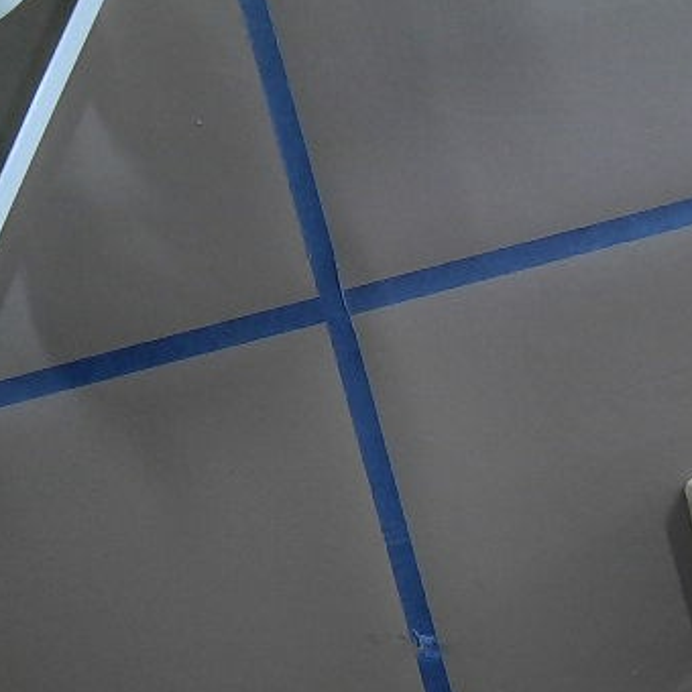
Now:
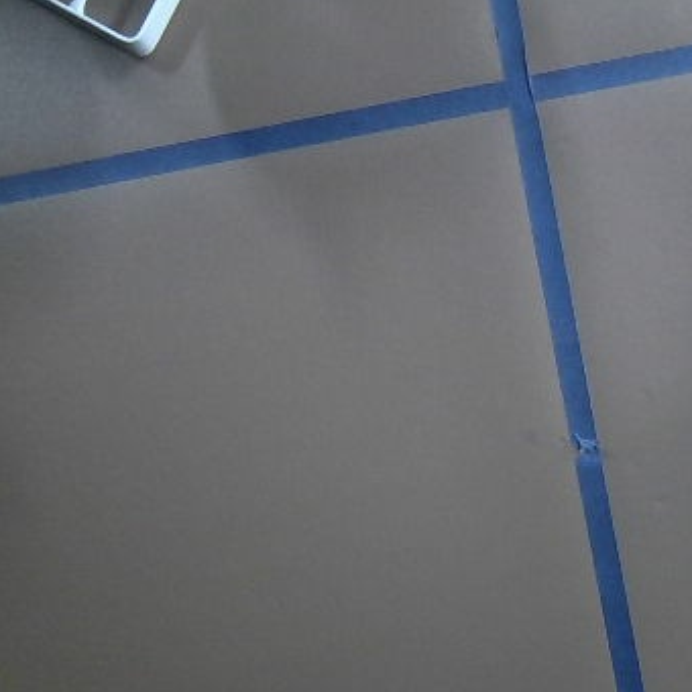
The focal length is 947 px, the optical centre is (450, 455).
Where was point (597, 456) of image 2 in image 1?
[437, 651]
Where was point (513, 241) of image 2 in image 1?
[339, 450]
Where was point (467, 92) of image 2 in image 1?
[283, 311]
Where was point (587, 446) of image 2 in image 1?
[426, 642]
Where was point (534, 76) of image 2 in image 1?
[347, 291]
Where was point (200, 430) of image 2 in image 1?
[48, 654]
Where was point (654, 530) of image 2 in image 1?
out of view
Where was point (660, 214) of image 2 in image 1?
[479, 415]
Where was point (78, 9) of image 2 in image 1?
out of view
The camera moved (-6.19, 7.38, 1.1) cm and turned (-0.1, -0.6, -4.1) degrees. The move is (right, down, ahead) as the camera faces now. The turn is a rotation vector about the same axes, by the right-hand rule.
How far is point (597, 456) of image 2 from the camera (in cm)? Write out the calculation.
Same point in image 1: (437, 651)
Lens distortion: small
Without the rotation = (437, 651) rotated by (0.1, 0.6, 4.1) degrees = (433, 648)
Disparity in y = 648 - 456 = 192 px
Pixels from centre = 648 - 455 = 193 px
Depth = (focal length · move down - pixels from centre · move ahead) / disparity = (947 · 7.38 - 193 · 1.1) / 192 = (6988.86 - 212.3) / 192 = 6776.56 / 192 = 35.3 cm
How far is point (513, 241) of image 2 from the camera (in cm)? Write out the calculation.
Same point in image 1: (339, 450)
Lens distortion: small
Without the rotation = (339, 450) rotated by (0.1, 0.6, 4.1) degrees = (350, 441)
Disparity in y = 441 - 241 = 200 px
Pixels from centre = 441 - 455 = -14 px
Depth = (focal length · move down - pixels from centre · move ahead) / disparity = (947 · 7.38 - (-14) · 1.1) / 200 = (6988.86 - (-15.4)) / 200 = 7004.26 / 200 = 35.0 cm
